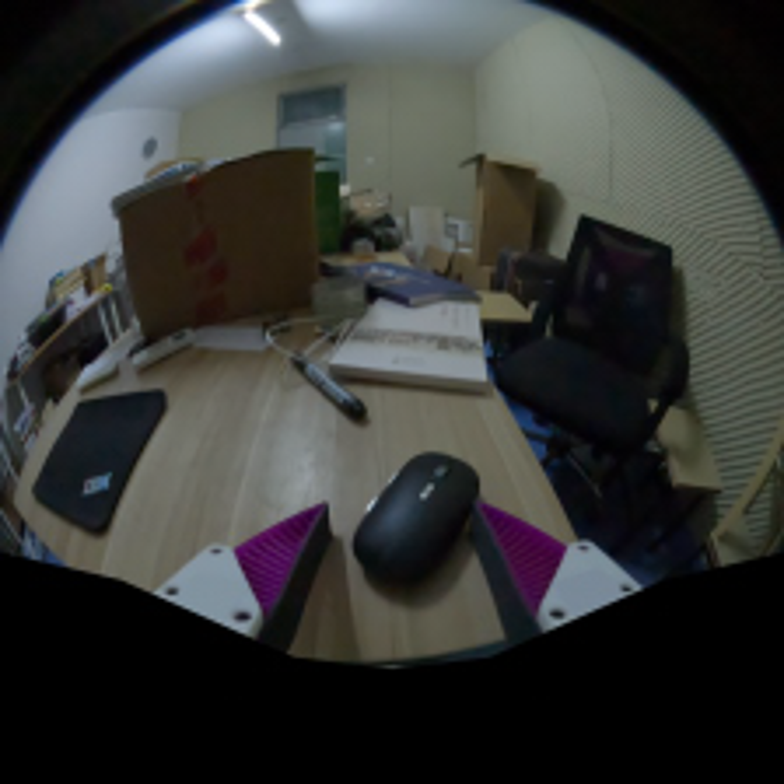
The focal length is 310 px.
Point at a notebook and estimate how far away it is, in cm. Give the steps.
Pixel: (439, 344)
Edges: (349, 341), (481, 347)
Size in the image = √((481 - 349)² + (347 - 341)²) = 132 px
Actual size ≈ 16.6 cm
Depth = focal length × actual size / size in the image = 310 × 16.6 / 132 = 39.0 cm
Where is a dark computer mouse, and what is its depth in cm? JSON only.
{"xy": [414, 519], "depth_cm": 15.7}
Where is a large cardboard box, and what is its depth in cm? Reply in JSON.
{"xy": [505, 201], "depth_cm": 159.8}
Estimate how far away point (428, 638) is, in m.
0.128
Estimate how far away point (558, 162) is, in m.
1.336
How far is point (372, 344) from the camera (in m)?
0.370
